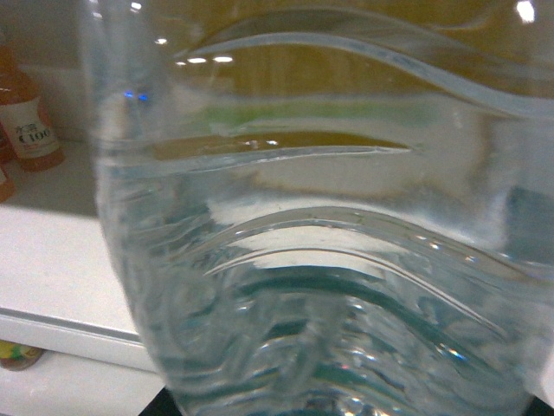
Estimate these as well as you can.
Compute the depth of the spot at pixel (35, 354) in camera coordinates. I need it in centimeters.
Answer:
The depth is 56.6 centimeters.
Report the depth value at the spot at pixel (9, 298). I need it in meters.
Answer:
Somewhere near 0.329 meters.
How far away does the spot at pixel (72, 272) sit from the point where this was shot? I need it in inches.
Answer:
Estimated at 14.1 inches.
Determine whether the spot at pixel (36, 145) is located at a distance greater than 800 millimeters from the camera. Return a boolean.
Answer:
false
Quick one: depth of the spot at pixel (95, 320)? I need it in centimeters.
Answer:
Roughly 31.3 centimeters from the viewpoint.
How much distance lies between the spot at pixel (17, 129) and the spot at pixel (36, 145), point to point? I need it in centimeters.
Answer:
Close to 3.0 centimeters.
